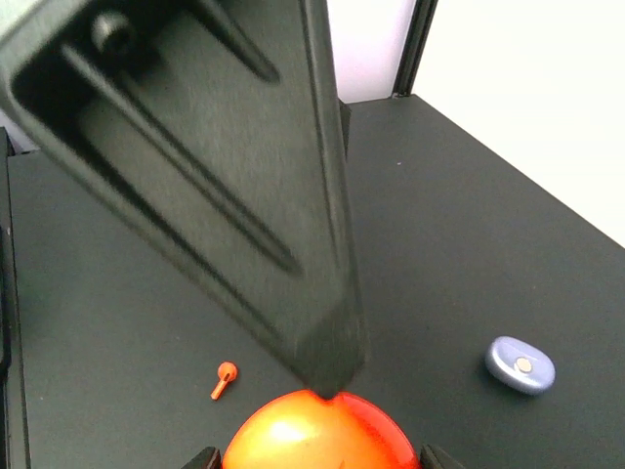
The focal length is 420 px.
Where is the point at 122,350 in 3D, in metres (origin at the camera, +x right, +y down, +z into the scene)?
(-0.171, 0.104, 0.378)

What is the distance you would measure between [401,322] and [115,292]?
0.961ft

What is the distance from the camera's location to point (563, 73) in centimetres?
62.0

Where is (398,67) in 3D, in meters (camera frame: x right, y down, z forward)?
(0.180, -0.345, 0.876)

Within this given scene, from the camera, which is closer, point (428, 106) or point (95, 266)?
point (95, 266)

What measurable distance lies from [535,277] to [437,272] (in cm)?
12.6

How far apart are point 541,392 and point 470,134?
20.02 inches

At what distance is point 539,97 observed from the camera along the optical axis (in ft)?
2.167

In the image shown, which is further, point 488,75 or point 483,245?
point 488,75

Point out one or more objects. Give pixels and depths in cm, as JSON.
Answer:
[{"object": "red-orange charging case", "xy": [317, 435], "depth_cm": 9.3}, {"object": "black table", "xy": [127, 293], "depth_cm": 42.3}]

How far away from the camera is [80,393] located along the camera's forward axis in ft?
1.135

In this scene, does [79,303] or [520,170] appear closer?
[79,303]

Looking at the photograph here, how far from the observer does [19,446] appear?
1.029ft

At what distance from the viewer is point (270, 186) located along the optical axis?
7.8 centimetres

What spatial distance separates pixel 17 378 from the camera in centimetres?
34.8

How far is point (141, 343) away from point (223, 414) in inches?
4.07

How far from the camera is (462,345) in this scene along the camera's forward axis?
16.92 inches

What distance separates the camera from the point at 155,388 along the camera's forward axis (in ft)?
1.172
